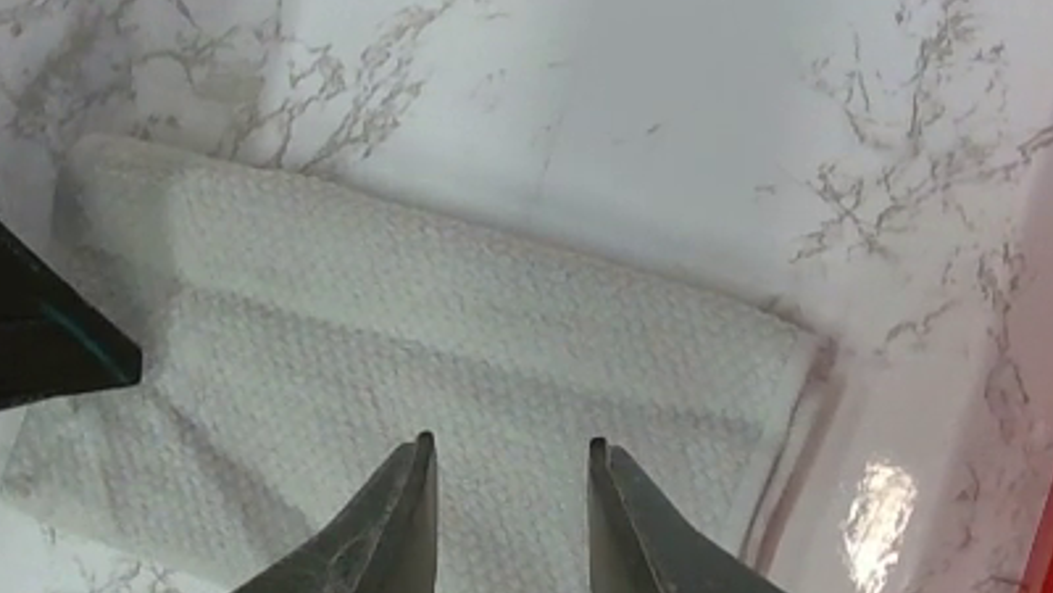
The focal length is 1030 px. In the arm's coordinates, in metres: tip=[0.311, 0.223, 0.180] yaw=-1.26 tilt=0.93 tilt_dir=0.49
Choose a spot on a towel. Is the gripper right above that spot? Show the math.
Towel: at (319, 322)
Going straight down, the gripper lands at: (647, 413)
Offset right in the image ~ -0.105 m
Offset up in the image ~ 0.030 m
Image right, in the arm's axes = (cos(yaw), sin(yaw)) = (cos(-1.26), sin(-1.26)) = (0.306, -0.952)
Image up, in the arm's axes = (-sin(yaw), cos(yaw)) = (0.952, 0.306)
Move = offset right * image right + offset up * image up = -0.105 * (0.306, -0.952) + 0.030 * (0.952, 0.306) = (-0.004, 0.109) m
Target = tip + move = (0.311, 0.223) + (-0.004, 0.109) = (0.307, 0.332) m
Distance to move = sqrt((-0.004)**2 + 0.109**2) = 0.109 m
Lined up (within 0.02 m)? 0.109 >= 0.02, so no
